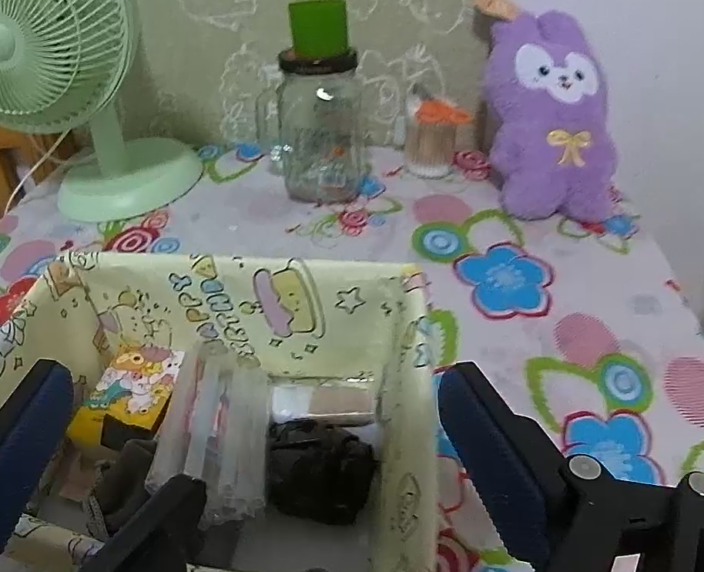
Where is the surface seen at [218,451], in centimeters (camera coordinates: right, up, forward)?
(-5.1, -6.8, 18.0)

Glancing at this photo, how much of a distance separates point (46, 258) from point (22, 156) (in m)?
0.344

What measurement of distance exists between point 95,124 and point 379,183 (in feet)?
1.003

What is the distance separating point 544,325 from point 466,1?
1.134 ft

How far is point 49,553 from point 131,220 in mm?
372

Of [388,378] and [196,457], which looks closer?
[196,457]

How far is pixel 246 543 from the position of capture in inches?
8.04

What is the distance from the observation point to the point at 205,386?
0.210 m

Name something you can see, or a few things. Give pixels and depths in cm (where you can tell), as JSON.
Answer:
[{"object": "glass jar", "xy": [321, 130]}, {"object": "soft yellow box", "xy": [407, 446], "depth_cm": 16.3}, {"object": "clear plastic pack", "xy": [216, 439]}, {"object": "green fan", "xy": [28, 38], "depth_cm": 26.5}, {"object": "green cup", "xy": [317, 25], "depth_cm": 35.0}, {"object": "yellow packet", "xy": [133, 387], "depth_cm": 23.0}]

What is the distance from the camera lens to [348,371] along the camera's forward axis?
25.2cm

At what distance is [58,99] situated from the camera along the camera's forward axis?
12.53 inches

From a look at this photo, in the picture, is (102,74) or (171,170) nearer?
(102,74)

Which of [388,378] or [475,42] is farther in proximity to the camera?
[475,42]

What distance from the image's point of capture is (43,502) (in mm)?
201

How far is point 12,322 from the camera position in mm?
185

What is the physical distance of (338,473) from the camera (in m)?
0.207

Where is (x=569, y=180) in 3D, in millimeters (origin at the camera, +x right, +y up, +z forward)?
(206, 90, 401)

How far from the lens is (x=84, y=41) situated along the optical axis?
285 mm
